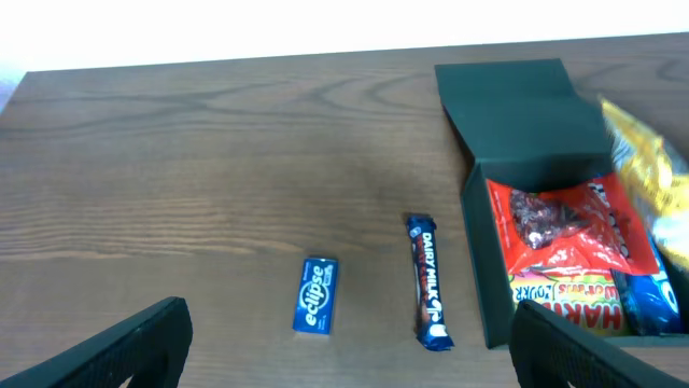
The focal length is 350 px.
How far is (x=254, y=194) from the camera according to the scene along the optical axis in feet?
1.53

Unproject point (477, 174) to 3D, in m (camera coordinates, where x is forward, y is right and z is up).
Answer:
(0.384, 0.143, 0.022)

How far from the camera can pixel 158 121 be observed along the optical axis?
542 mm

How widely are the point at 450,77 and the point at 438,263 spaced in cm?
30.3

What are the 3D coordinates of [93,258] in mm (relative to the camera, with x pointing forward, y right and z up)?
(437, -321, -81)

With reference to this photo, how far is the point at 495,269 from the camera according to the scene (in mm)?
339

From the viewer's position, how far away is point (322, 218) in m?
0.44

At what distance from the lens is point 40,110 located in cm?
57.0

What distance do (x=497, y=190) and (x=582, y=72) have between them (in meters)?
0.31

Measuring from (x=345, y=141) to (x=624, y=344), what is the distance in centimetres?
37.5

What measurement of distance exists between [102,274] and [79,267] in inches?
1.39

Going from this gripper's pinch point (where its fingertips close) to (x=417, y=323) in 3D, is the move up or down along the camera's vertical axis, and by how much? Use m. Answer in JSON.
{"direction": "down", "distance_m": 0.106}

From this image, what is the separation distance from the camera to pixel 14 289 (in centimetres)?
42.4

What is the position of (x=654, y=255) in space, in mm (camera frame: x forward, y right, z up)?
(350, 310, -63)

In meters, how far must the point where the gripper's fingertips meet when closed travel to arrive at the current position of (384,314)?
0.31

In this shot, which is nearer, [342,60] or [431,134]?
[431,134]

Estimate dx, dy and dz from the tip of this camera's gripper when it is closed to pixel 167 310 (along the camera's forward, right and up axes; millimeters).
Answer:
(-8, -44, 4)

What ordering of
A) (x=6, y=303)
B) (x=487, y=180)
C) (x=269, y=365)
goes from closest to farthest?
(x=269, y=365) → (x=487, y=180) → (x=6, y=303)

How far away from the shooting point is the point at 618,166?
0.23m

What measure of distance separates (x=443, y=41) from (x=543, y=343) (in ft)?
1.97

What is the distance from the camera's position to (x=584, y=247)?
356 millimetres

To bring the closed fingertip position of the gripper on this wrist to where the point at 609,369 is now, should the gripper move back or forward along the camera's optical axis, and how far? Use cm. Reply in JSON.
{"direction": "back", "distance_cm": 3.4}

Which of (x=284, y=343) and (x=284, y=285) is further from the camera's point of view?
(x=284, y=285)

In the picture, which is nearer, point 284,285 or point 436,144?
point 284,285

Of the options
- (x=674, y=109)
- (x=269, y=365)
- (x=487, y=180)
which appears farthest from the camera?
(x=674, y=109)

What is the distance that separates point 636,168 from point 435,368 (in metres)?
0.25

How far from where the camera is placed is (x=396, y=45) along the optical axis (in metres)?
0.59
